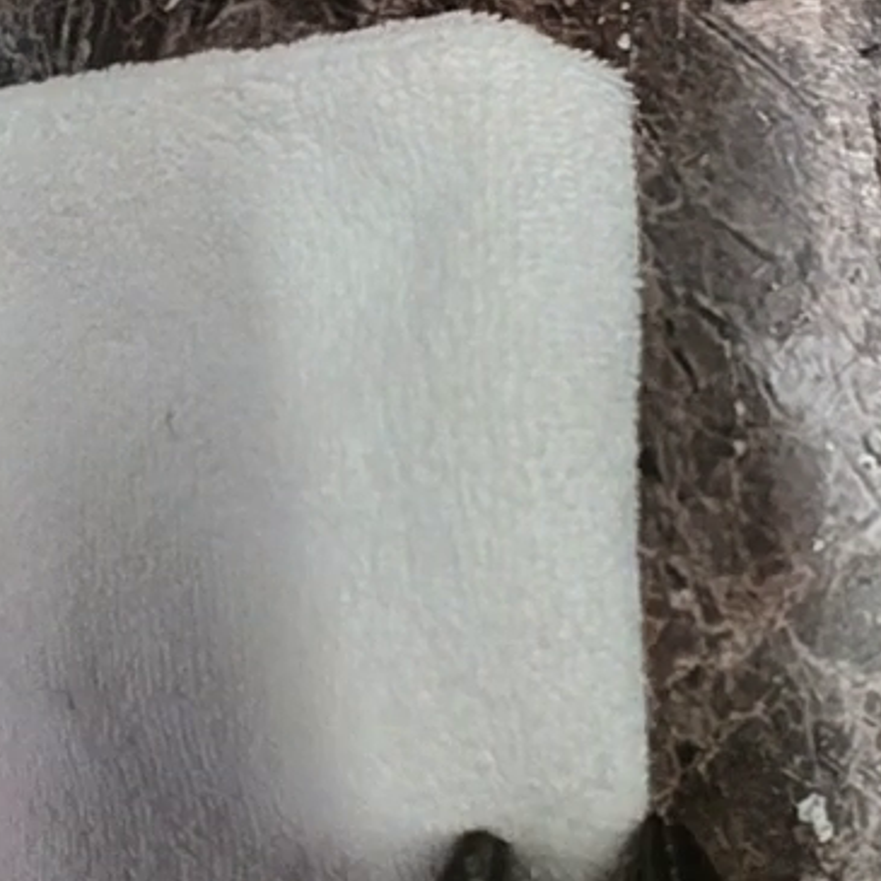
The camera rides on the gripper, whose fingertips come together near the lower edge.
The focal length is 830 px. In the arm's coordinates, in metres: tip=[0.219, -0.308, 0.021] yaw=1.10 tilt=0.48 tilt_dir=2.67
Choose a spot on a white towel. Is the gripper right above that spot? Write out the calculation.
White towel: pixel (220, 469)
Spot straight below the gripper: (578, 830)
Gap right in the picture ≈ -0.042 m
Gap up in the picture ≈ 0.049 m
Picture right, in the arm's axes = (cos(yaw), sin(yaw)) = (cos(1.10), sin(1.10)) = (0.454, 0.891)
Picture up, in the arm's axes = (-sin(yaw), cos(yaw)) = (-0.891, 0.454)
Move = gap right × picture right + gap up × picture up = -0.042 × (0.454, 0.891) + 0.049 × (-0.891, 0.454) = (-0.063, -0.015) m
New position = tip + move = (0.219, -0.308) + (-0.063, -0.015) = (0.156, -0.323) m
Distance to move = √((-0.063)² + (-0.015)²) = 0.065 m
Lined up (within 0.02 m)? 0.065 ≥ 0.02, so no
